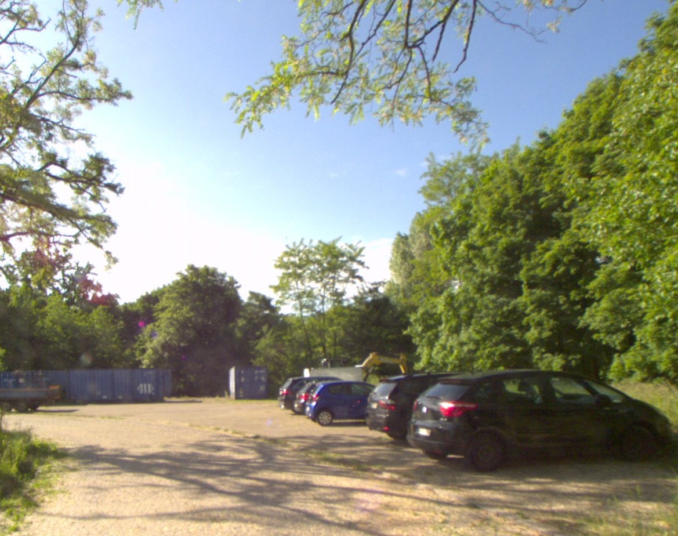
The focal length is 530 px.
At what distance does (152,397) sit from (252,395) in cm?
757

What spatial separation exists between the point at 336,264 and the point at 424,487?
51.0 meters

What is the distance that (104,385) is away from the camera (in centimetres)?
3607

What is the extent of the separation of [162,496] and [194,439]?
7.51 meters

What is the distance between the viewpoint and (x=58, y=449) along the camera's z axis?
40.5 feet

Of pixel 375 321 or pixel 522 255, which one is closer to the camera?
pixel 522 255

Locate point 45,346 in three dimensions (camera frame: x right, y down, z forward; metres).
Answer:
(-34.17, 8.27, 55.73)

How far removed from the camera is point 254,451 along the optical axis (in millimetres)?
11739

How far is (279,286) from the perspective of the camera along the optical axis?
54.0 meters

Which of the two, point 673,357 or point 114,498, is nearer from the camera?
point 114,498

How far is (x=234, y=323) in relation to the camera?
64.2 metres

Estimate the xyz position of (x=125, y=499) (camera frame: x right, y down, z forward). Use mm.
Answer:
(-3108, 3312, 6820)

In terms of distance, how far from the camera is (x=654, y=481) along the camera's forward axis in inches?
335

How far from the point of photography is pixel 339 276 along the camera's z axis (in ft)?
194

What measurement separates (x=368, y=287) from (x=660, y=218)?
132 ft

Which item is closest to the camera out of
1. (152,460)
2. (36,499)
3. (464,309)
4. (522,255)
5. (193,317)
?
(36,499)

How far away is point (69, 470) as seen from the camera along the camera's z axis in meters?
9.25

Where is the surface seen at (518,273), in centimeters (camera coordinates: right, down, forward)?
(988, 62, 3433)

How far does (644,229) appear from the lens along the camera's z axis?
53.3ft

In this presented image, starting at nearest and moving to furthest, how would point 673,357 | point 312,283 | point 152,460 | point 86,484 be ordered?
point 86,484, point 152,460, point 673,357, point 312,283

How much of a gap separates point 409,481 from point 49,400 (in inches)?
1090

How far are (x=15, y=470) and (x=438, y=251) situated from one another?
38917mm

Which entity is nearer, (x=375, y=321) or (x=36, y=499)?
(x=36, y=499)
